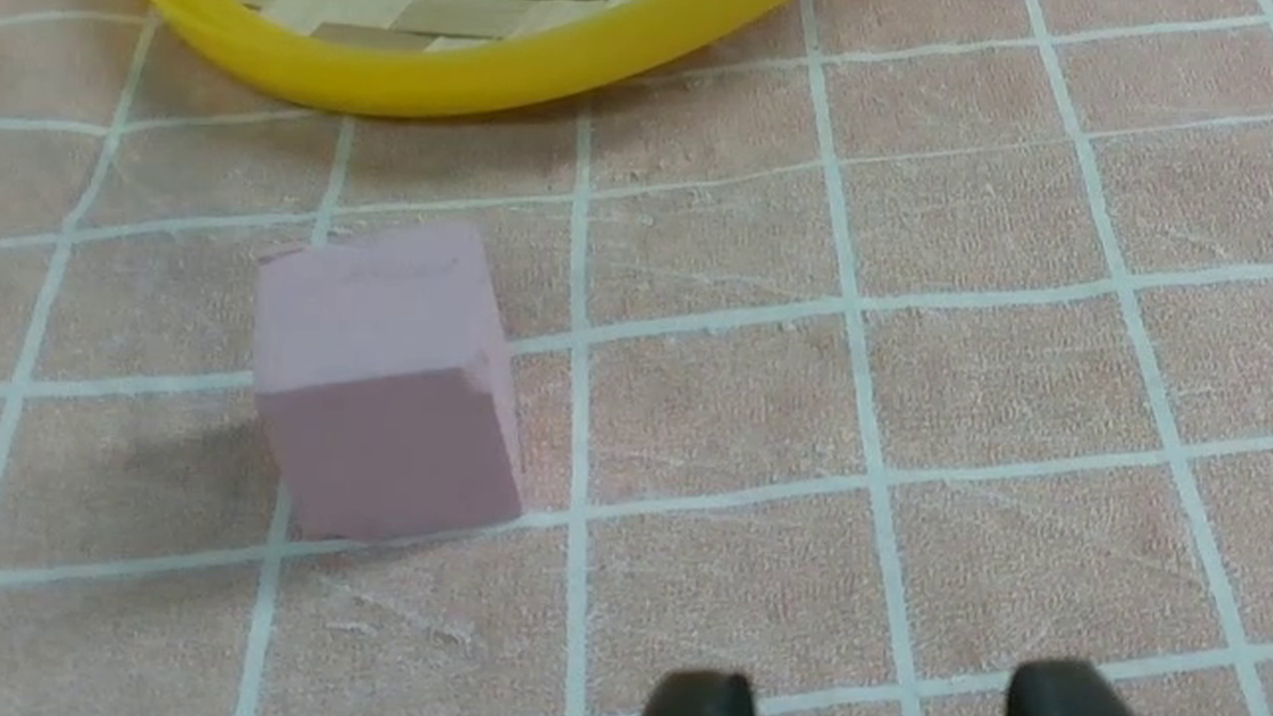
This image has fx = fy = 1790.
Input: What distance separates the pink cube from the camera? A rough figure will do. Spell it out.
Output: Two hundred sixty-six millimetres.
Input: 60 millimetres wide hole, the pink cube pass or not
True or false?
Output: True.
